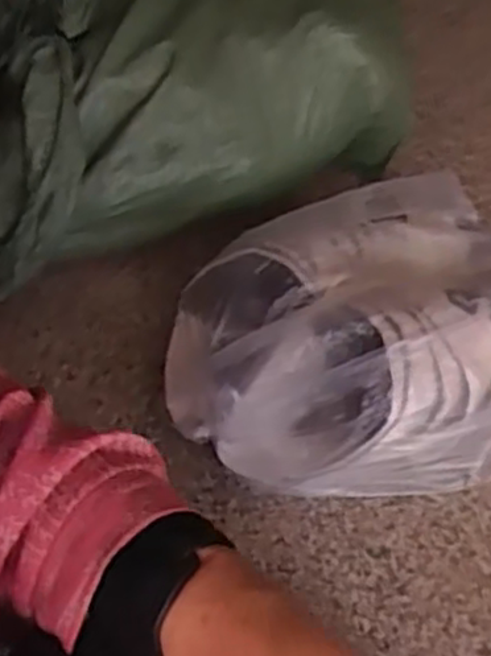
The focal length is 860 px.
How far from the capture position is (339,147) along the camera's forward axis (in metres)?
1.092

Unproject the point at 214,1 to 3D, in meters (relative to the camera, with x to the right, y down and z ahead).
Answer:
(-0.036, -0.372, 0.986)

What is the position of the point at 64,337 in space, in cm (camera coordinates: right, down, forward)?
(-23.3, 1.2, 109.6)

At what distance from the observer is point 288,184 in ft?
3.491

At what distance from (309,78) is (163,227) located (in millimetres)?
250

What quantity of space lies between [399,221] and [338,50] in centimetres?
21.8

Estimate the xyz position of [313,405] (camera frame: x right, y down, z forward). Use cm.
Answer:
(6.7, 7.7, 84.9)

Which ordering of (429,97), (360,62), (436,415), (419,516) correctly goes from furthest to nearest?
(429,97) > (360,62) > (419,516) > (436,415)

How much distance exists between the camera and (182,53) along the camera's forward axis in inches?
38.94

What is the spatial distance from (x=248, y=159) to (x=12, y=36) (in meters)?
0.346

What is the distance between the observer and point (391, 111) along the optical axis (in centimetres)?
111.9

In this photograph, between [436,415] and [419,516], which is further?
[419,516]

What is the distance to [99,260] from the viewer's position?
1.094 metres

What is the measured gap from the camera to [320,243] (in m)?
0.945

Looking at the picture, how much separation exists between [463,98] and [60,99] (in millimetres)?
694

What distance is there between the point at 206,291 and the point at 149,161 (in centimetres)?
17.6

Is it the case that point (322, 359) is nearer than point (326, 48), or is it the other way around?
point (322, 359)

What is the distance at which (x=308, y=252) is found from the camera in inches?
36.85

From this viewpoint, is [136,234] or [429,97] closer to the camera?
[136,234]

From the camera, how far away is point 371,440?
0.838 meters

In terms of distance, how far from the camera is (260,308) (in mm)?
906

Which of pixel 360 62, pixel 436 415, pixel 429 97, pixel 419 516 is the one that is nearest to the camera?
pixel 436 415

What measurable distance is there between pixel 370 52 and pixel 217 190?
0.253m
